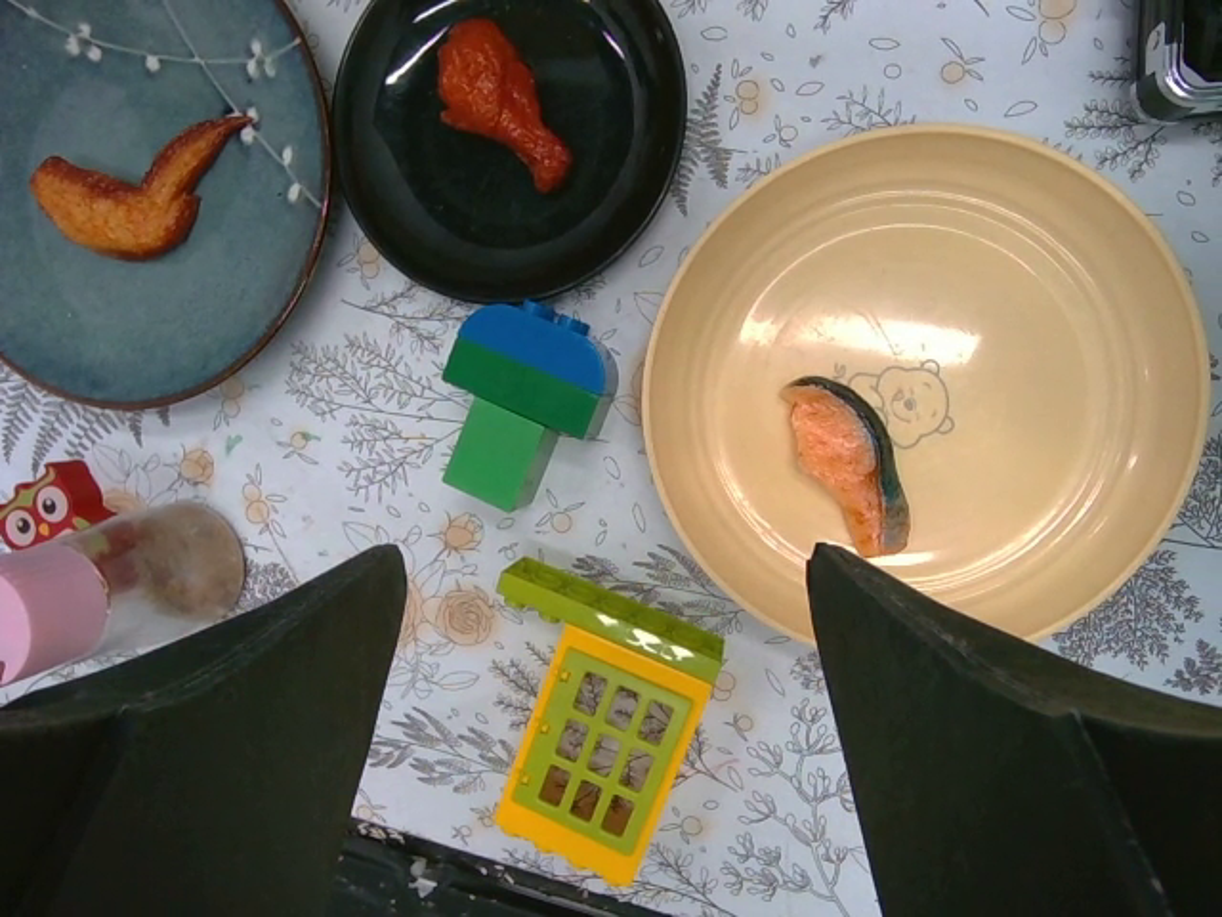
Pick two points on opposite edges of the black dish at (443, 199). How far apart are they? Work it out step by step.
Physical span ≈ 14.4 cm
Edges: (337, 150), (680, 150)
Span in pixels = 680 - 337 = 343 px
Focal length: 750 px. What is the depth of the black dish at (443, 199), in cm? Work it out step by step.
Depth = focal length * physical span / span in pixels = 750 * 14.4 / 343 = 31.5 cm
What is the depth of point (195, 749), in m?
0.076
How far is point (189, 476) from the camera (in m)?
0.365
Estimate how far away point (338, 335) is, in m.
0.344
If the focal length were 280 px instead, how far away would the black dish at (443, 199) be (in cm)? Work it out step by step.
Depth = focal length * physical span / span in pixels = 280 * 14.4 / 343 = 11.8 cm
